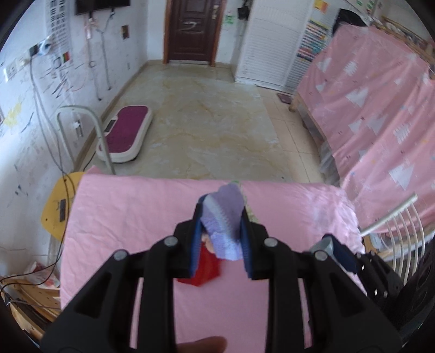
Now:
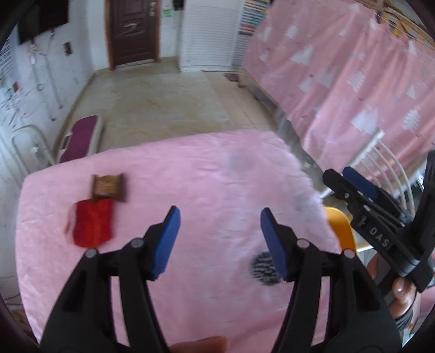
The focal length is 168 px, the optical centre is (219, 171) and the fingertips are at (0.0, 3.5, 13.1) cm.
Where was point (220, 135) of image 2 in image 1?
[312, 189]
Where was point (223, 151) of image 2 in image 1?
[314, 206]
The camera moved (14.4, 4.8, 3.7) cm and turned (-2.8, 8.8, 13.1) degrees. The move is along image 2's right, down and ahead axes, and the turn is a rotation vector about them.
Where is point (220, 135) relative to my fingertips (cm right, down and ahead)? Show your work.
Match in image 1: (312, 189)
Lens distortion: too large to triangulate
Depth by eye: about 29.9 cm
Right of the camera: about 0.2 cm
Down from the camera: about -6.6 cm
From the fingertips = (right, down, depth) - fingertips = (0.2, -6.6, 29.9) - (0.0, 3.5, 13.1) = (0.2, -10.1, 16.8) cm
Would the fingertips close on that exact spot? no
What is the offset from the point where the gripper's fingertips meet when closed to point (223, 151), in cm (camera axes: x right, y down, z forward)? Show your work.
Match in image 1: (314, 206)
Lens distortion: too large to triangulate
Depth by eye: about 27.9 cm
Right of the camera = (x - centre x) * depth / focal length = (223 - 219) * 27.9 / 168 = 0.7 cm
Down from the camera = (y - centre y) * depth / focal length = (151 - 171) * 27.9 / 168 = -3.3 cm
From the fingertips = (right, down, depth) - fingertips = (0.7, -3.3, 27.9) - (0.0, 3.5, 13.1) = (0.7, -6.8, 14.8) cm
Would the fingertips close on that exact spot? no
